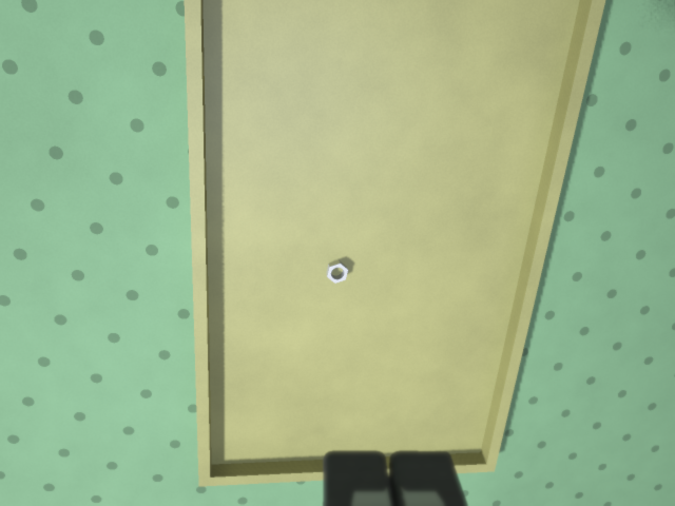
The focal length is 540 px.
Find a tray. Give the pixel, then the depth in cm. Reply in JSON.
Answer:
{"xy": [384, 191], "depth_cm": 26.5}

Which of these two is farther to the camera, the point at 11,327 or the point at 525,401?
the point at 525,401

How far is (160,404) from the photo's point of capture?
29.8 cm

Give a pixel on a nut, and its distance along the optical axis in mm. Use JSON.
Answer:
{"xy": [341, 275], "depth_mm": 277}

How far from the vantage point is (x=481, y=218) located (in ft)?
0.912

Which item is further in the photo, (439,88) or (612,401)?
(612,401)

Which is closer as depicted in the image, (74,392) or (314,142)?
(314,142)

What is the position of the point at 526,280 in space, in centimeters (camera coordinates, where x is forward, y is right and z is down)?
(28.6, 10.1, 1.5)

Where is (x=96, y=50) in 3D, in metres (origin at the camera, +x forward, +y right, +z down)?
(0.227, -0.102, -0.086)

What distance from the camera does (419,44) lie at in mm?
241

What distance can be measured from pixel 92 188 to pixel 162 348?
0.091m

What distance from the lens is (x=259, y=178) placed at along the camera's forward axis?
254mm

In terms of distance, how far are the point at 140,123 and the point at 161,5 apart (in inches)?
1.98

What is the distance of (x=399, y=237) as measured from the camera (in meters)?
0.276

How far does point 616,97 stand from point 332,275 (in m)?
0.167

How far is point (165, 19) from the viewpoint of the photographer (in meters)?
0.226

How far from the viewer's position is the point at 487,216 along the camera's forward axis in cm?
27.8

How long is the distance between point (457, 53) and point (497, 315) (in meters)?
0.143

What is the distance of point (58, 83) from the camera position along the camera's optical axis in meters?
0.230
